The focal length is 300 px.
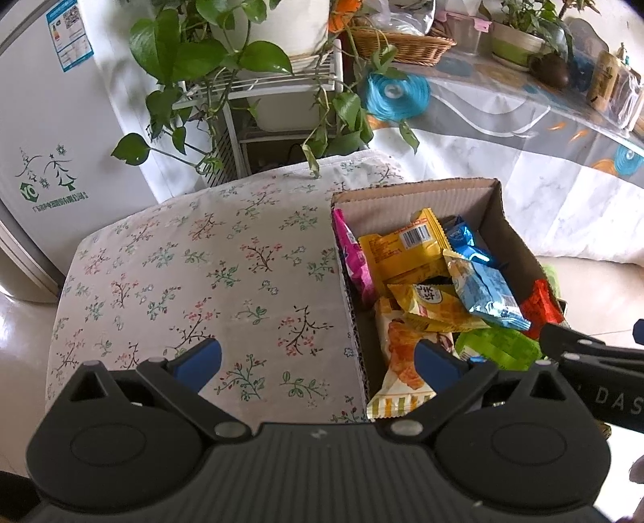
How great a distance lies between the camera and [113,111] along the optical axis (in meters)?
0.291

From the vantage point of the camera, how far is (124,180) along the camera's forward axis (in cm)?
39.1

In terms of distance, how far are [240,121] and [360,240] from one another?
1.627 ft

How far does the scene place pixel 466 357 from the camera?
212mm

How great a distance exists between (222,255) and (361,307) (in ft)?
0.635

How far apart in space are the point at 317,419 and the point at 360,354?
3.18 inches

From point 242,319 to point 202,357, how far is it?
19.0cm

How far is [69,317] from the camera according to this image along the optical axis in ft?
1.025

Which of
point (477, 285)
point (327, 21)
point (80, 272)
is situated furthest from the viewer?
point (80, 272)

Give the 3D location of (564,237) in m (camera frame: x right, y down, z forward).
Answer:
(0.630, -0.083, 0.575)

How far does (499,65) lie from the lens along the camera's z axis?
0.467m

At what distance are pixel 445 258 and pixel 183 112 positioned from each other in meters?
0.444

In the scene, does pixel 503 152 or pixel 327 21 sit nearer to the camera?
pixel 327 21

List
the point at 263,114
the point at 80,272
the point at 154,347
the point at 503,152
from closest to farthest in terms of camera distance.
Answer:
1. the point at 154,347
2. the point at 80,272
3. the point at 503,152
4. the point at 263,114

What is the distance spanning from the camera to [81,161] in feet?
1.145

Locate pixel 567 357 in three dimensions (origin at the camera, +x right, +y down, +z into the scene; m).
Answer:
(0.088, 0.031, 0.075)

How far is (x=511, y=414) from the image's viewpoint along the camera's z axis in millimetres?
56

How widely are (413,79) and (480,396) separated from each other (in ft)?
1.484

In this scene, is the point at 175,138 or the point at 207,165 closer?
the point at 207,165

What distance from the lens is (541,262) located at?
25.19 inches

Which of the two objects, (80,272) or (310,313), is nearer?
(310,313)

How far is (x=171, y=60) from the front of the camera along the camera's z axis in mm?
222

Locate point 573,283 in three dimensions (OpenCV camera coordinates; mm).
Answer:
(702, 39, 601)
